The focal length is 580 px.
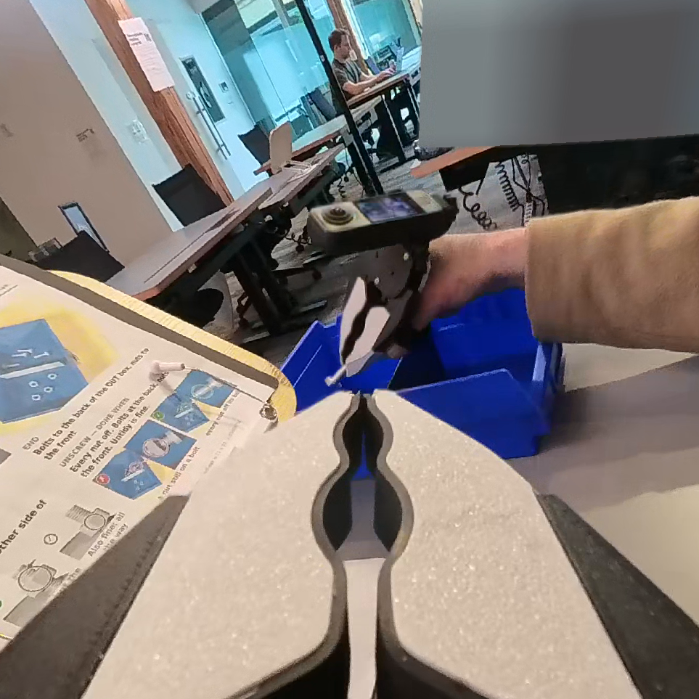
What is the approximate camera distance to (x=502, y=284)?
54.1cm

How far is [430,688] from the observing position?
0.061 metres

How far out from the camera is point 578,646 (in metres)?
0.065

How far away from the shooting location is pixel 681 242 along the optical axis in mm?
455

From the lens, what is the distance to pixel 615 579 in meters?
0.074

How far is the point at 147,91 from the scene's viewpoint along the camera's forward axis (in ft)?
14.797

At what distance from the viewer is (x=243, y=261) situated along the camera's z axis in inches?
135.81

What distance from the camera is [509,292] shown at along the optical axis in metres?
0.646
